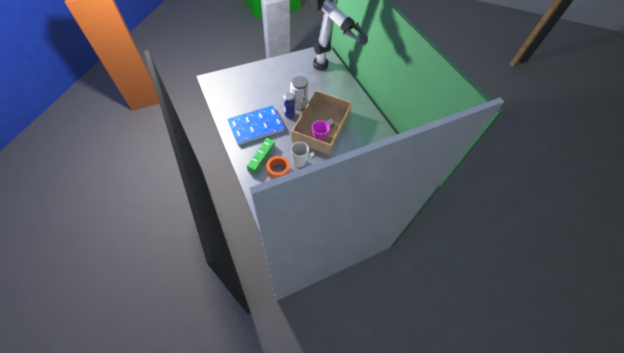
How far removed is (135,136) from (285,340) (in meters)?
1.949

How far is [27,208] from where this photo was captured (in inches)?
85.54

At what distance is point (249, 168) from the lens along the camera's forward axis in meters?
1.401

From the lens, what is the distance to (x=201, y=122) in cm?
265.9

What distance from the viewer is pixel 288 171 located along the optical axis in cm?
138.8

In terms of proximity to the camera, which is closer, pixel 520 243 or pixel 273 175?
pixel 273 175

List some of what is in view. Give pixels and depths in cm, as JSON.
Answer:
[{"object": "cup", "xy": [321, 129], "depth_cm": 153.8}, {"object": "can", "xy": [289, 105], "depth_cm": 151.8}]

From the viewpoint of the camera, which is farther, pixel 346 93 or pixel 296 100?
pixel 346 93

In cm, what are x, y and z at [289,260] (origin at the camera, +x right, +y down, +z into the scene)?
(-9.8, 36.7, 136.2)

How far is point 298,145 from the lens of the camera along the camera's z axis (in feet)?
4.626

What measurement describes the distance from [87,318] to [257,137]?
4.934 feet

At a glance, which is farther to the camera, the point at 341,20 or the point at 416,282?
the point at 416,282

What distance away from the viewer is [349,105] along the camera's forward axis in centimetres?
159.7

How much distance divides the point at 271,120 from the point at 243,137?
16.6cm

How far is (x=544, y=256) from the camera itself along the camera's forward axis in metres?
2.184

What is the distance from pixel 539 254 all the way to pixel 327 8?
215.3cm

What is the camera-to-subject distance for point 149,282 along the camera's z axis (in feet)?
6.427

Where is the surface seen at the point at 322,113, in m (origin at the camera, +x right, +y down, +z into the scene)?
(0.055, -0.327, 1.627)
